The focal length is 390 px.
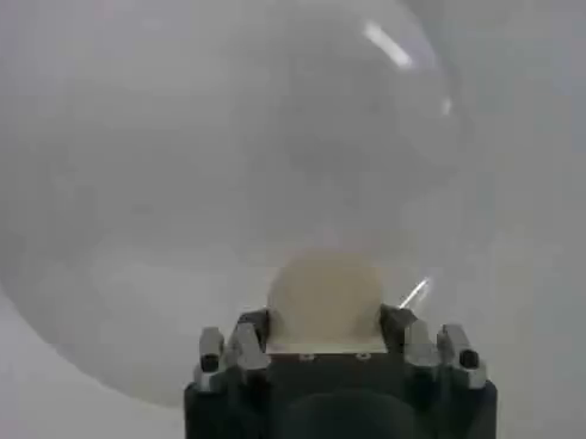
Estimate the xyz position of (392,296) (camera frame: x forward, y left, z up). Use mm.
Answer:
(307, -79, -61)

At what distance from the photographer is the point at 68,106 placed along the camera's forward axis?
9.46 inches

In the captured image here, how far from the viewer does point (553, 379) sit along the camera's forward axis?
35.1 centimetres

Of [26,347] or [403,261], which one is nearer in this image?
[26,347]

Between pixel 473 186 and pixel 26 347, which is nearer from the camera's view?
pixel 26 347

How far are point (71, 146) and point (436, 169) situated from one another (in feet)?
0.839

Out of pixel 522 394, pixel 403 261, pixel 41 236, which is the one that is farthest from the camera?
pixel 522 394

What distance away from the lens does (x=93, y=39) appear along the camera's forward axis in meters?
0.238

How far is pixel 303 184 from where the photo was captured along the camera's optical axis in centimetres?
28.3

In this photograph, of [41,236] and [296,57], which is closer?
[41,236]

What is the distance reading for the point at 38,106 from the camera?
9.17 inches

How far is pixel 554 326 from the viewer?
1.135ft

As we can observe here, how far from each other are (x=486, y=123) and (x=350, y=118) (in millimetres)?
123

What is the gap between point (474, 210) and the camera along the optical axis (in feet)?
1.045

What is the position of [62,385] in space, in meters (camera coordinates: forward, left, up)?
(0.255, 0.150, -0.109)

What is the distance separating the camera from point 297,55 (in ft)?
0.886

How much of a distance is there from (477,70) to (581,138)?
0.403 ft

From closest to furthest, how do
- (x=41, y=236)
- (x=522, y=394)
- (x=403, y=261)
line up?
(x=41, y=236) → (x=403, y=261) → (x=522, y=394)

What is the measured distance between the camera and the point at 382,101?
0.285 meters

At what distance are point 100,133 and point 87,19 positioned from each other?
0.065 metres

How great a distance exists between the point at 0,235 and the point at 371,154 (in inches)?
9.62

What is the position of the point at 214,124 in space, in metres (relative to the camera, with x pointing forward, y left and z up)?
(0.266, 0.053, 0.064)

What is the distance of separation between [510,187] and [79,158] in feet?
1.080
